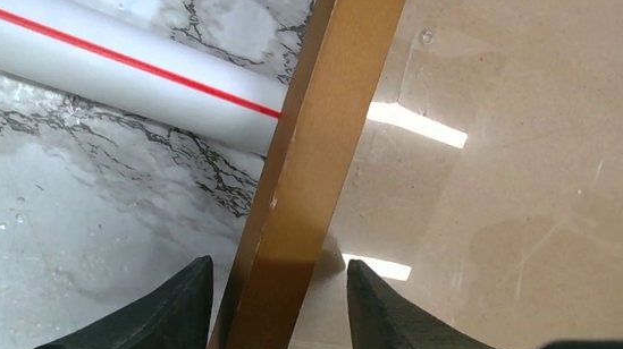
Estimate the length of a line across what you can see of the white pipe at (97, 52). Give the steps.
Actual span ≈ 2.3 cm
Edge pixels: (81, 94), (111, 18)
Span in the image = sqrt((111 - 81)^2 + (94 - 18)^2) = 82 px
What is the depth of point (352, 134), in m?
0.126
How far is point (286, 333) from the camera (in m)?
0.135
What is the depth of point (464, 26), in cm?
15.3
